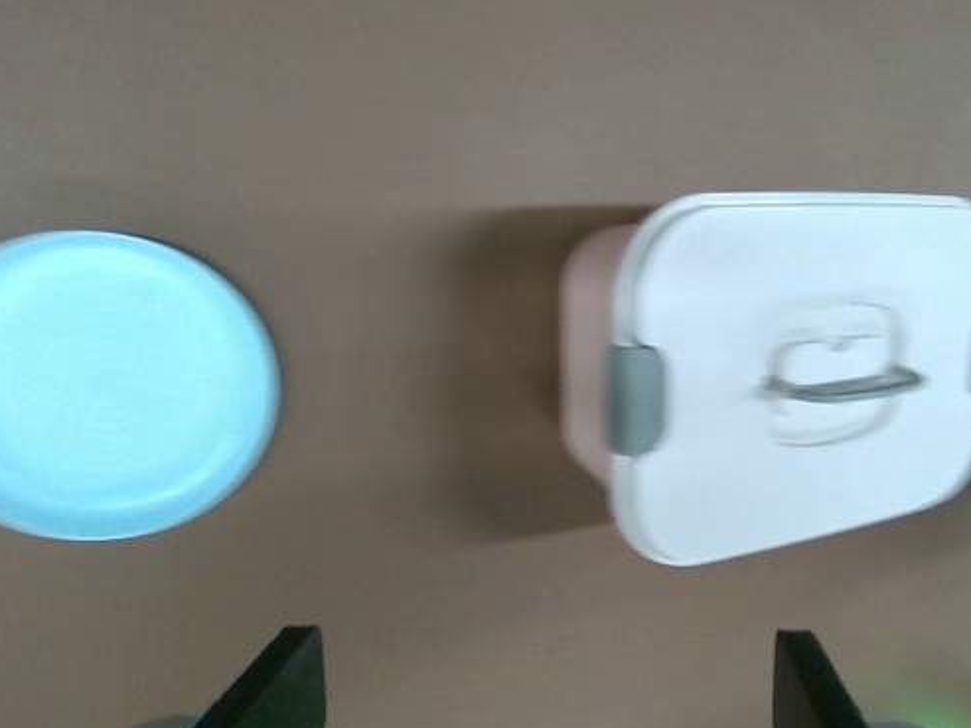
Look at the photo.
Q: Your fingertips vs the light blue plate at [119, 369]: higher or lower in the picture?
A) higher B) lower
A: B)
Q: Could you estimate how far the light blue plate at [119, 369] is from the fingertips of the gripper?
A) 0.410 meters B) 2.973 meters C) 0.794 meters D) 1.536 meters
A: A)
